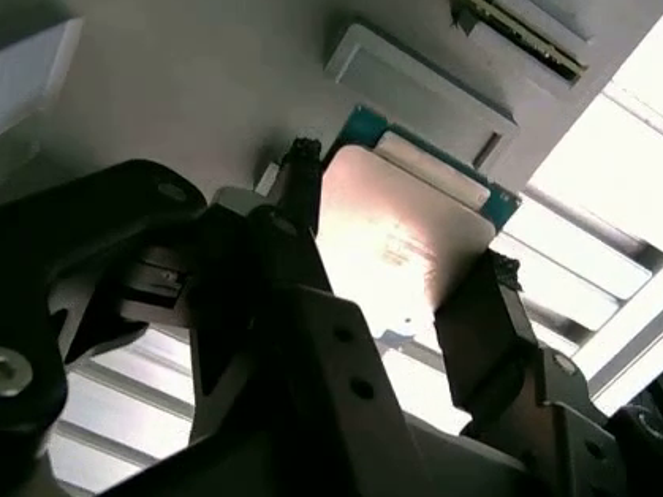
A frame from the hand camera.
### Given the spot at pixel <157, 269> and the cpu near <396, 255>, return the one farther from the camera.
The farther one is the cpu near <396, 255>.

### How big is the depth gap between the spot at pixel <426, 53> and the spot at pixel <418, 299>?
About 0.031 m.

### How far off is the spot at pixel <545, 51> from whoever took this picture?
Its depth is about 0.160 m.

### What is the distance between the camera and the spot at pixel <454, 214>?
0.141 m.

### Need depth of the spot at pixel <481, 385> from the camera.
0.130 m from the camera.

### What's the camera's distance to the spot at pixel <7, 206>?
Around 0.088 m.

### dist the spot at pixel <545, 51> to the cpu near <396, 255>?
Straight line: 0.066 m.

